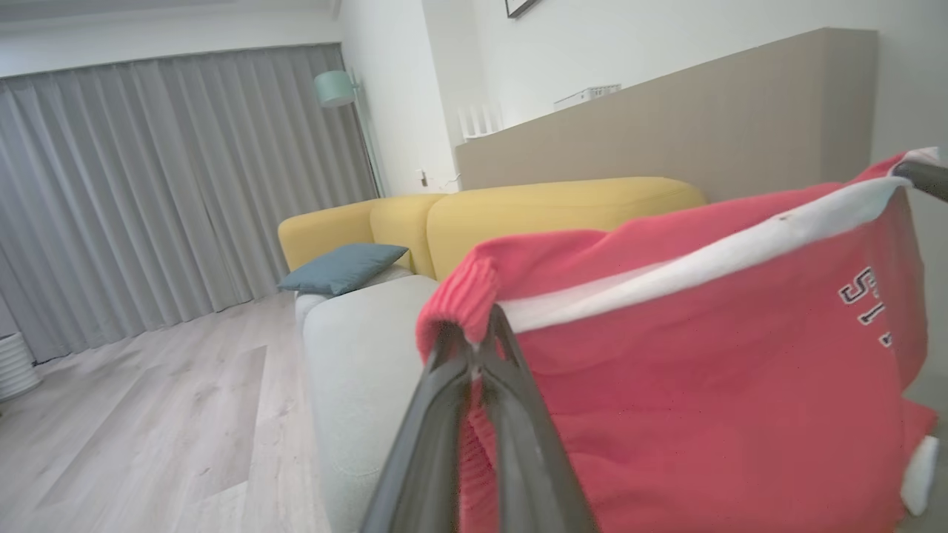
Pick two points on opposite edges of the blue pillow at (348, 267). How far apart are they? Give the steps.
True size ≈ 49.7 cm
Edge pixels: (299, 290), (396, 245)
Size in the image = √((396 − 299)² + (290 − 245)²) = 107 px
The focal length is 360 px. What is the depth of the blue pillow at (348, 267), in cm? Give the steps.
Depth = focal length × true size ÷ size in the image = 360 × 49.7 ÷ 107 = 167.2 cm
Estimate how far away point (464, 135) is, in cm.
184.0
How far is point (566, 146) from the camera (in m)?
1.16
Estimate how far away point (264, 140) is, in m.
3.10
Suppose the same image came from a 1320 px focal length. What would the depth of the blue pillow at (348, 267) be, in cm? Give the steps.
Depth = focal length × true size ÷ size in the image = 1320 × 49.7 ÷ 107 = 613.1 cm
